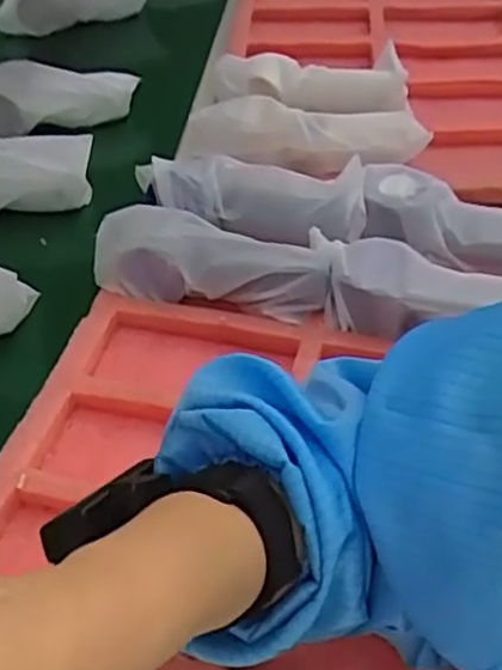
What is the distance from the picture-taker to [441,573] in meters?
0.29

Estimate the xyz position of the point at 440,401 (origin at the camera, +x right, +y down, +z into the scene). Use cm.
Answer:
(7.6, 2.7, 30.8)

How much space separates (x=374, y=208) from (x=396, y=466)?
0.30 metres

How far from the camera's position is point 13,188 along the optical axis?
65.8cm

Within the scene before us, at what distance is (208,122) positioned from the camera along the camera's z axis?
2.207 feet

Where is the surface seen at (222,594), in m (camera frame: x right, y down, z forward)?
(-0.011, 0.100, 0.289)

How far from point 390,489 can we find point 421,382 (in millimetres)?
47

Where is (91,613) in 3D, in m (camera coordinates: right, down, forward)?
(-0.053, 0.092, 0.245)

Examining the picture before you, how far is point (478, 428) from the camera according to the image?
0.29 metres

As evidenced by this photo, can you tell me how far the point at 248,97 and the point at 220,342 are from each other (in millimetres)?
259

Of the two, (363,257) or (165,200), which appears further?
(165,200)

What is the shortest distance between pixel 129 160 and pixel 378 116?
0.29m

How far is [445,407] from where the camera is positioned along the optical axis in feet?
1.00

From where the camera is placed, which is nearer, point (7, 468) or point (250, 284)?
point (7, 468)

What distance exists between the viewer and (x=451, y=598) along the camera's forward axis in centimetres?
28.9

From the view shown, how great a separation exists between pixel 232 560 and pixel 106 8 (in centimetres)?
80.0

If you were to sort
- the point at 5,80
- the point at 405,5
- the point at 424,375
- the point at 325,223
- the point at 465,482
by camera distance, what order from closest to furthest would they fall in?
the point at 465,482
the point at 424,375
the point at 325,223
the point at 5,80
the point at 405,5

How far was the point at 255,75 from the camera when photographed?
0.72 m

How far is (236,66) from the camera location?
0.74 m

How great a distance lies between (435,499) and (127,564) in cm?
11.9

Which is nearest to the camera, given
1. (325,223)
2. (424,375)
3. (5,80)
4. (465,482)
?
(465,482)

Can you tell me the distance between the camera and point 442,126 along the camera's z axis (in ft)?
2.49
